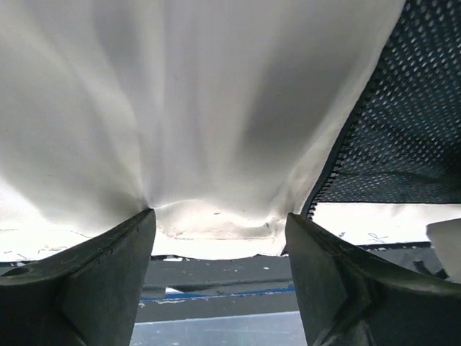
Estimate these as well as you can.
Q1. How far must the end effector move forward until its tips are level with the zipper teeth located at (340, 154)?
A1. 0.6 centimetres

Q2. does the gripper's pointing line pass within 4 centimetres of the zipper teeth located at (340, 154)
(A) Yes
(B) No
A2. B

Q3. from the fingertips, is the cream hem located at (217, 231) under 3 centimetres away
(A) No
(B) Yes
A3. B

